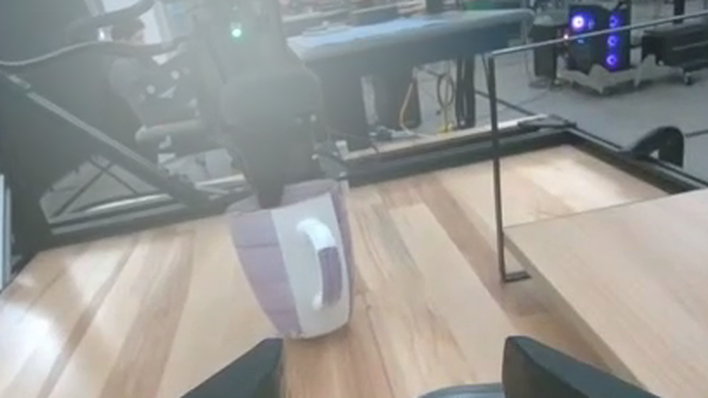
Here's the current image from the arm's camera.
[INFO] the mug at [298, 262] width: 7.5 cm
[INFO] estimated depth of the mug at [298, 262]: 38.3 cm
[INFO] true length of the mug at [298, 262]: 10.9 cm
